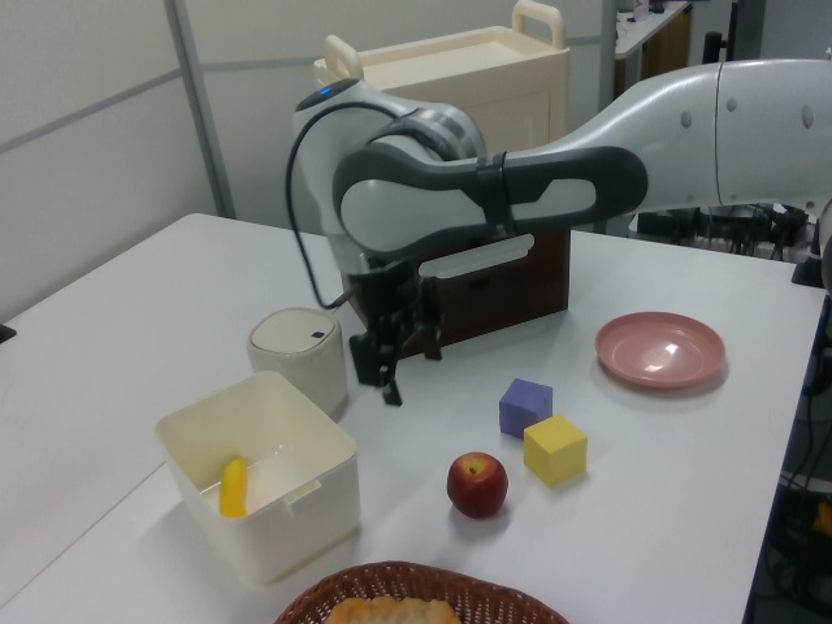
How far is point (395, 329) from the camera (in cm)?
85.8
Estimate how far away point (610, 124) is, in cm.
60.1
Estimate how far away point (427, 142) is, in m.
0.676
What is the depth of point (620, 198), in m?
0.601
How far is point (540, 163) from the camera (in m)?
0.601
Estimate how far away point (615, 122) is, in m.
0.600
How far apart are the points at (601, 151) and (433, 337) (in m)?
0.389
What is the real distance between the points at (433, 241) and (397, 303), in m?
0.179
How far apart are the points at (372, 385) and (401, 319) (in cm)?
7.9
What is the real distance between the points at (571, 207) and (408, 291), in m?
0.262
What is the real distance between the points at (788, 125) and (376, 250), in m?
0.327
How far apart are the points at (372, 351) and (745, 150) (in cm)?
41.2
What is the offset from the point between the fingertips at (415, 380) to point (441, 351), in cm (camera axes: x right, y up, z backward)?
3.1, 3.2, -1.9
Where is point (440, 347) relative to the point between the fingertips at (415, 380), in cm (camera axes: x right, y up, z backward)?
2.9, 3.7, -1.6
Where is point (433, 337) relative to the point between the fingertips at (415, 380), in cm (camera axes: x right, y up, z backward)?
2.1, 5.0, -0.8
